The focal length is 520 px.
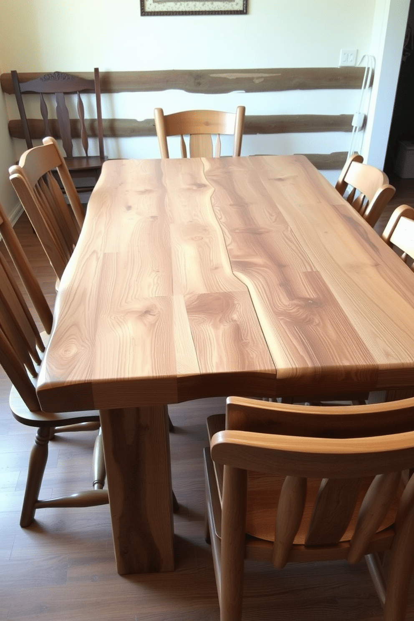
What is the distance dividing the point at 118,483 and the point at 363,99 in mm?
3336

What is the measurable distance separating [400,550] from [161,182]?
1482 millimetres

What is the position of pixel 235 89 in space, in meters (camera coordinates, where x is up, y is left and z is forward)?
(1.51, -0.19, 3.54)

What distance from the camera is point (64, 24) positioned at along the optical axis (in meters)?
3.32

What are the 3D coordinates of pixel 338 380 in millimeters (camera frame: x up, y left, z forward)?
(-124, -234, 922)

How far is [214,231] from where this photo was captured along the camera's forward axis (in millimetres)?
1519

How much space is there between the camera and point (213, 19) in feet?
11.0

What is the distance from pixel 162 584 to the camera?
135cm

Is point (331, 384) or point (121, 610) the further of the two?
point (121, 610)

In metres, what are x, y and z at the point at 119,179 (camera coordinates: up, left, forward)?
(0.51, 0.34, 2.01)

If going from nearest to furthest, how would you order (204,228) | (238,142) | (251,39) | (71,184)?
(204,228) < (71,184) < (238,142) < (251,39)

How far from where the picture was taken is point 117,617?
1277 millimetres

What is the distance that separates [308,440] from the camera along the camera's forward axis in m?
0.68

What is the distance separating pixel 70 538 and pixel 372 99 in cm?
335

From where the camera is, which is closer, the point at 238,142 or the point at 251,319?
the point at 251,319

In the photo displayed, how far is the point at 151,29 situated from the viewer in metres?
3.37

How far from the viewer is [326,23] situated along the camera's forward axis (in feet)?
11.2

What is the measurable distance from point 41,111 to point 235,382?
10.1 feet

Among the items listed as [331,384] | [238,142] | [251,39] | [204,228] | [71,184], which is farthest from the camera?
[251,39]

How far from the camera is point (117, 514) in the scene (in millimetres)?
1241

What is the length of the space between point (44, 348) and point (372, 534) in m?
1.00

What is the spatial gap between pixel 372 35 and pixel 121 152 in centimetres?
187

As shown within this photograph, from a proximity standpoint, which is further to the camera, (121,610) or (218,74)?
(218,74)
